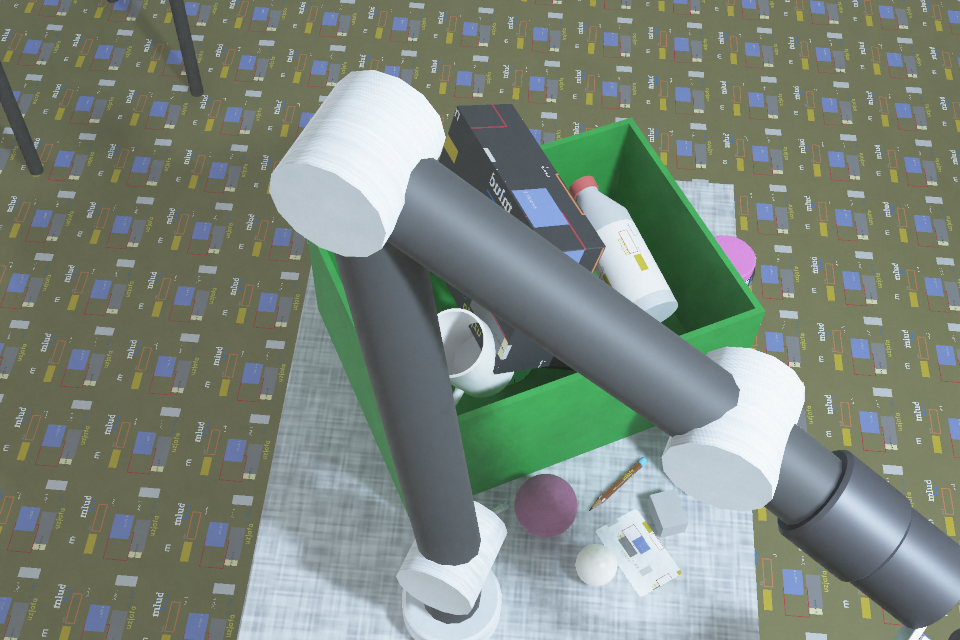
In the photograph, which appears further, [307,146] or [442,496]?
[442,496]

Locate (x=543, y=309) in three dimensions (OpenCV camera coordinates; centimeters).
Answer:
(3.9, -0.6, 74.2)

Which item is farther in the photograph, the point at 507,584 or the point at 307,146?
the point at 507,584

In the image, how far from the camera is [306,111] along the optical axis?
2.61m

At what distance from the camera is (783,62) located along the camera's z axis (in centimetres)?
273.3

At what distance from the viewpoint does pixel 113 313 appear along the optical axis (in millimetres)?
2291

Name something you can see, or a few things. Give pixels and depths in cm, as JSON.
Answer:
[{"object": "bottle", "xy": [624, 252], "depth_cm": 128.1}, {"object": "pencil", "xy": [619, 482], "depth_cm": 131.5}]

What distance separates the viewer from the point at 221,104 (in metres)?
2.61

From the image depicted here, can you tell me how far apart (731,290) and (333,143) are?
0.71 meters

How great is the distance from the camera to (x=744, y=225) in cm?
245.5

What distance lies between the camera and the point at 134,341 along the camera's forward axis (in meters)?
2.26

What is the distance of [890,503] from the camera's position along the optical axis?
80.6cm

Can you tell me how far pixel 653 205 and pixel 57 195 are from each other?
1.49 m

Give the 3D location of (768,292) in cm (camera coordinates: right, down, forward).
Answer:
(56.4, -5.4, 235.9)

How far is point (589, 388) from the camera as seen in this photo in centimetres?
122.4

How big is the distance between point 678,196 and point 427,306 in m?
0.60

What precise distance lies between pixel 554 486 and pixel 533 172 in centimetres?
32.3

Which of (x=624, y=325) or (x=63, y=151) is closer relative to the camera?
(x=624, y=325)
